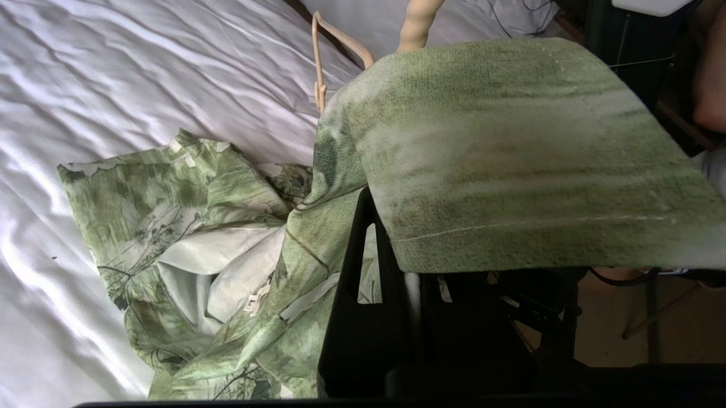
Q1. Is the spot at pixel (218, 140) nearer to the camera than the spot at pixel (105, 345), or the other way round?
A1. spot at pixel (105, 345)

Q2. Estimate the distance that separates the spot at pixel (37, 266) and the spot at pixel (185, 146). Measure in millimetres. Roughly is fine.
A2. 183

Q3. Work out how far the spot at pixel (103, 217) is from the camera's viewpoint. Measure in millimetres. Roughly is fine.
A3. 356

